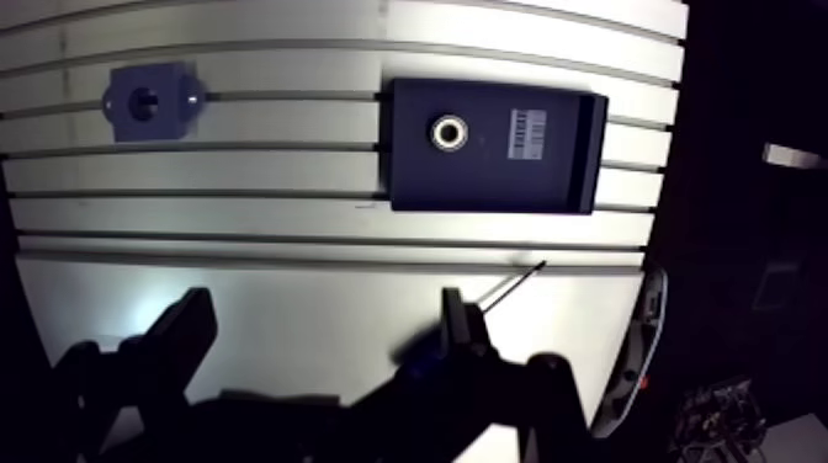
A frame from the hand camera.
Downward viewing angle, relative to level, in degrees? 68°.
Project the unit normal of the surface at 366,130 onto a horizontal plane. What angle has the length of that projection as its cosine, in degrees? 90°.
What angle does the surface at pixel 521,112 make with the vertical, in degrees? 89°.
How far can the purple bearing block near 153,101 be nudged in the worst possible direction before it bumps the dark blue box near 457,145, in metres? 0.181 m.
